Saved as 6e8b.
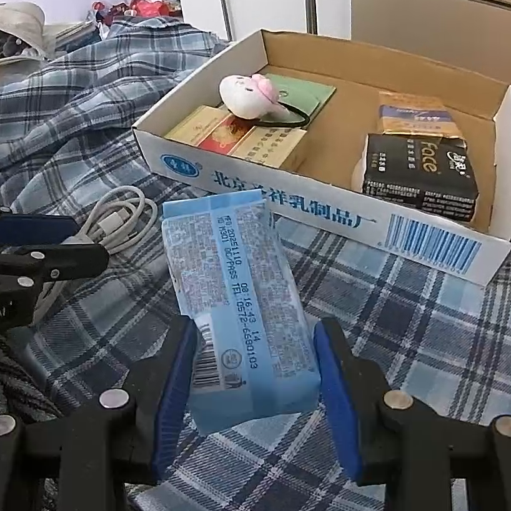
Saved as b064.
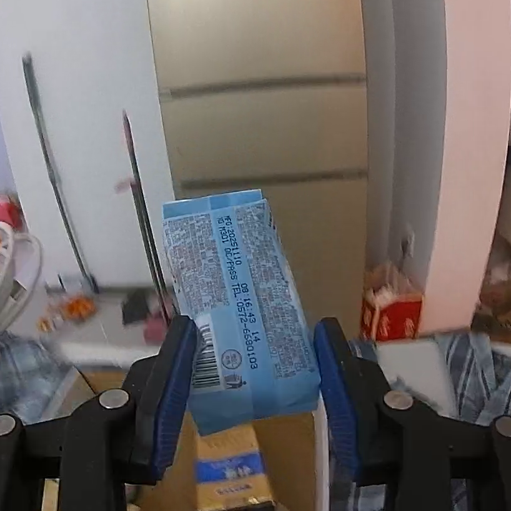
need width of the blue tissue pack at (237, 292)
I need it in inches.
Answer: approximately 1.4 inches
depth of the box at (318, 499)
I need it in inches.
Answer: approximately 9.1 inches
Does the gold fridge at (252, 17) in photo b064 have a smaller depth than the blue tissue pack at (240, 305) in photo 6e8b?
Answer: no
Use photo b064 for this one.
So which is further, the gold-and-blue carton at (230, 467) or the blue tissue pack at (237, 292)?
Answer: the gold-and-blue carton
